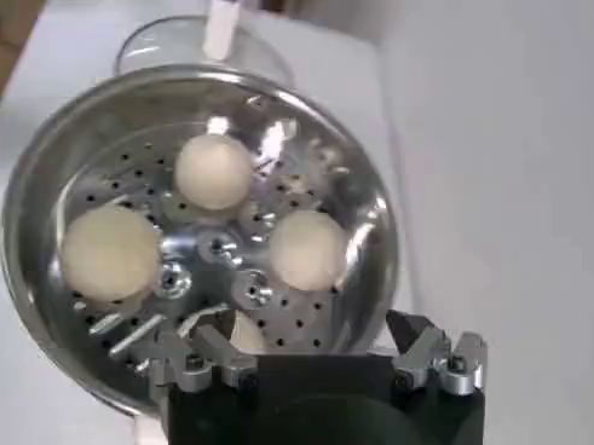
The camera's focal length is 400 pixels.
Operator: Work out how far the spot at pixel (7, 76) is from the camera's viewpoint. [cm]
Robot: 136.8
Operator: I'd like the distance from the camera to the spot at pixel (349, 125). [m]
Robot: 0.724
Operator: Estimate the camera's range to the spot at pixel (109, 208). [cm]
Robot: 31.6
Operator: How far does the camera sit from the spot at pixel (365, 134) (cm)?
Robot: 72.4
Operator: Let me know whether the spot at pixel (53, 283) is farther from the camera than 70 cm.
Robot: no
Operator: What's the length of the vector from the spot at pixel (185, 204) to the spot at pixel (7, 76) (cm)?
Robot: 141.6
